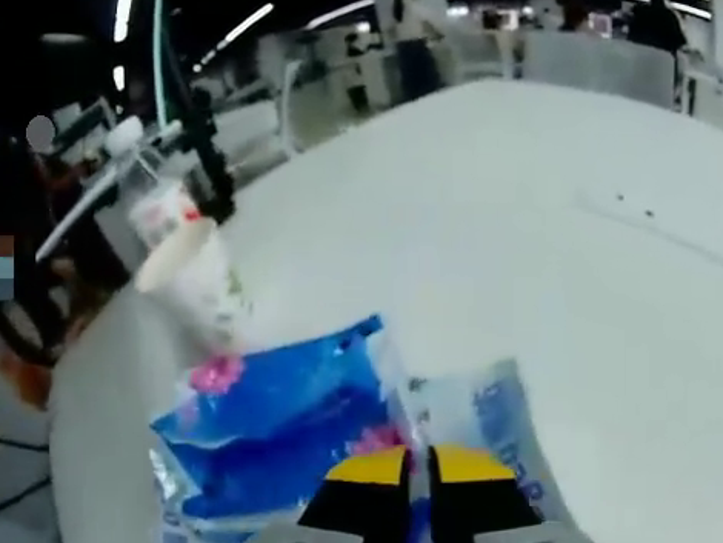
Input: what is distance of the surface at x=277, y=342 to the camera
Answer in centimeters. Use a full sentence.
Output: The surface at x=277, y=342 is at a depth of 22 centimeters.
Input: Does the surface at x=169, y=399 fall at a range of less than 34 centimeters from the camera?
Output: yep
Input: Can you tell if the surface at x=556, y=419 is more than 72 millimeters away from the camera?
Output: yep
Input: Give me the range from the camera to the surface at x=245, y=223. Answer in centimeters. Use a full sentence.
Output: From the viewpoint of this photo, the surface at x=245, y=223 is 38 centimeters away.
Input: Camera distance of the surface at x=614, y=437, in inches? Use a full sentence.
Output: From the viewpoint of this photo, the surface at x=614, y=437 is 4 inches away.
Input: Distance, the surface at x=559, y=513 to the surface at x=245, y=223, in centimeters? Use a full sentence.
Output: Measured point to point, the surface at x=559, y=513 and the surface at x=245, y=223 are 40 centimeters apart.
